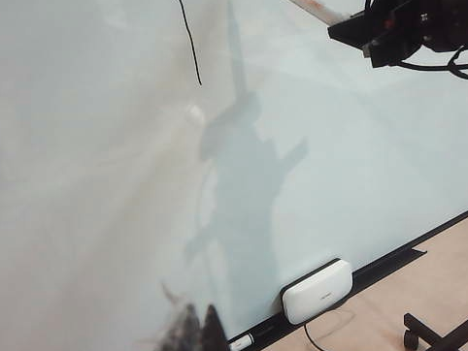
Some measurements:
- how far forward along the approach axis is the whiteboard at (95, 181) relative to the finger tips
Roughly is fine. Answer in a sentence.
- In the pointing direction, the distance still to close between the jaws and the whiteboard at (95, 181) is 0.35 metres.
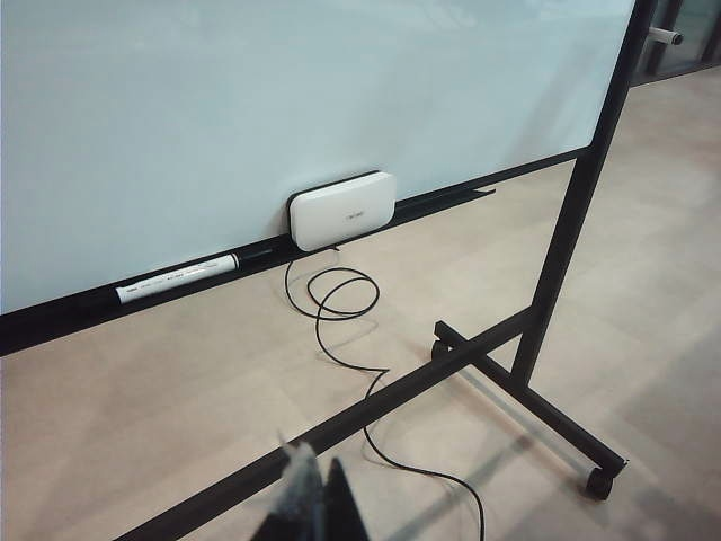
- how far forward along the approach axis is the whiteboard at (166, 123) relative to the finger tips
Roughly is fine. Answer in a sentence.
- In the pointing direction, the distance still to close between the jaws and the whiteboard at (166, 123) is 0.35 metres.
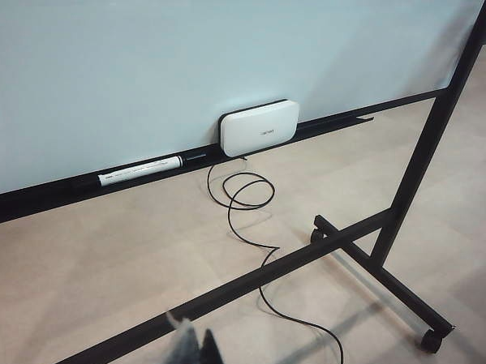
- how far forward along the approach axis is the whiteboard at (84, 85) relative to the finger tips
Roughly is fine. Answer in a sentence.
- In the pointing direction, the distance still to close between the jaws and the whiteboard at (84, 85) is 0.33 metres.
